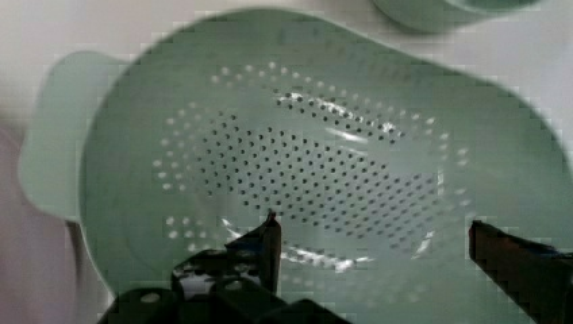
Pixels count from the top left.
<question>Range to the spot at (262,254)?
A: 26.1 centimeters
B: 12.2 centimeters
C: 38.1 centimeters
D: 17.9 centimeters</question>
<answer>B</answer>
<question>Tell me how far into the scene the spot at (558,270) sits, measured from the camera.
A: 11.8 centimeters
B: 6.5 centimeters</question>
<answer>A</answer>
<question>Determine the distance from the spot at (527,288) to the spot at (558,270).</question>
<answer>1.8 centimeters</answer>
<question>Estimate how far from the lens the spot at (527,288) is.
A: 13.3 centimeters
B: 21.9 centimeters
C: 36.0 centimeters</question>
<answer>A</answer>
<question>Estimate the distance that separates the spot at (252,277) and the spot at (310,305).
A: 2.6 centimeters
B: 3.8 centimeters</question>
<answer>A</answer>
